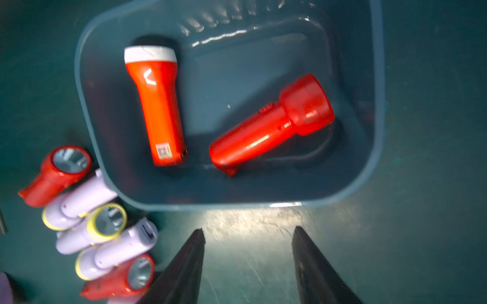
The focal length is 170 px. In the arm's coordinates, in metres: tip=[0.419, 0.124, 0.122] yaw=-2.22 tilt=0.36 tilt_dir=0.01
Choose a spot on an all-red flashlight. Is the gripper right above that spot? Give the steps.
All-red flashlight: pixel (271, 129)
Going straight down, the gripper lands at: (254, 206)
Offset right in the picture ≈ 0.009 m
Offset up in the picture ≈ 0.054 m
Picture right, in the arm's axes = (cos(yaw), sin(yaw)) = (cos(-2.22), sin(-2.22)) = (-0.605, -0.797)
Picture up, in the arm's axes = (-sin(yaw), cos(yaw)) = (0.797, -0.605)
Move = offset right * picture right + offset up * picture up = 0.009 * (-0.605, -0.797) + 0.054 * (0.797, -0.605) = (0.038, -0.040) m
Target = tip + move = (0.419, 0.124) + (0.038, -0.040) = (0.457, 0.084) m
Length of the move = sqrt(0.038^2 + (-0.040)^2) = 0.055 m
Lined up (within 0.02 m)? 0.055 >= 0.02, so no
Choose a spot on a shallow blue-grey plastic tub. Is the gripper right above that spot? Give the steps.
Shallow blue-grey plastic tub: pixel (90, 118)
Going straight down, the gripper lands at: (254, 206)
Offset right in the picture ≈ -0.156 m
Offset up in the picture ≈ 0.062 m
Picture right, in the arm's axes = (cos(yaw), sin(yaw)) = (cos(-2.22), sin(-2.22)) = (-0.605, -0.797)
Picture up, in the arm's axes = (-sin(yaw), cos(yaw)) = (0.797, -0.605)
Move = offset right * picture right + offset up * picture up = -0.156 * (-0.605, -0.797) + 0.062 * (0.797, -0.605) = (0.144, 0.087) m
Target = tip + move = (0.419, 0.124) + (0.144, 0.087) = (0.563, 0.211) m
Length of the move = sqrt(0.144^2 + 0.087^2) = 0.168 m
Lined up (within 0.02 m)? 0.168 >= 0.02, so no
